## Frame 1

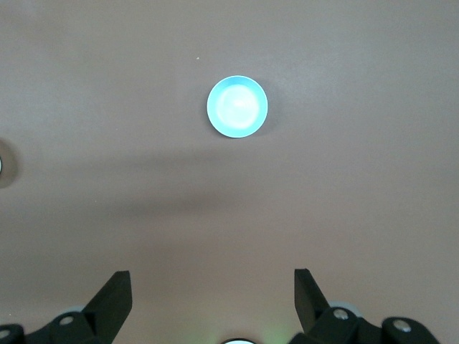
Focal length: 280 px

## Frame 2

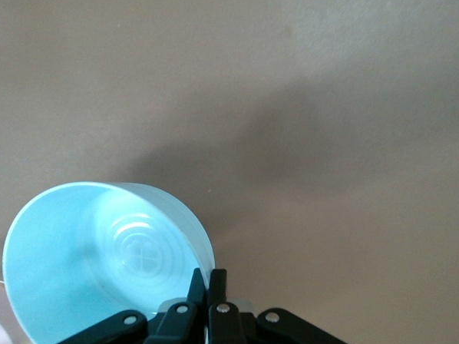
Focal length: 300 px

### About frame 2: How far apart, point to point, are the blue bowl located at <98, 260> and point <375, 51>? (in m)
0.282

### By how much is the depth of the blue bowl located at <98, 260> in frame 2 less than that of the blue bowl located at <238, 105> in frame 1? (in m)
0.381

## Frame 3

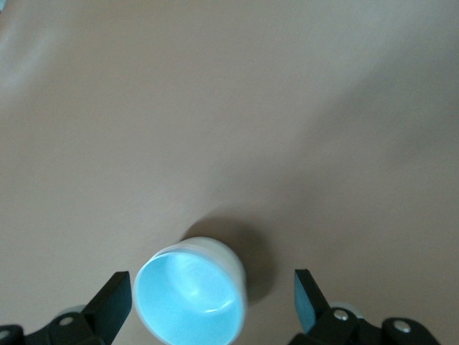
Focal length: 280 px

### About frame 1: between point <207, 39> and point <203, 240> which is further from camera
point <203, 240>

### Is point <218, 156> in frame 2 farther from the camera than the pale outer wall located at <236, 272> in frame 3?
Yep.

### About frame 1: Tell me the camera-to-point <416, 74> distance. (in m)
0.557

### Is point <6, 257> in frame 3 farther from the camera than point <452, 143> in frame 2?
Yep.

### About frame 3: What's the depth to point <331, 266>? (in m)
0.293

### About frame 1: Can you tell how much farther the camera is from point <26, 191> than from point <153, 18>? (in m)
0.087

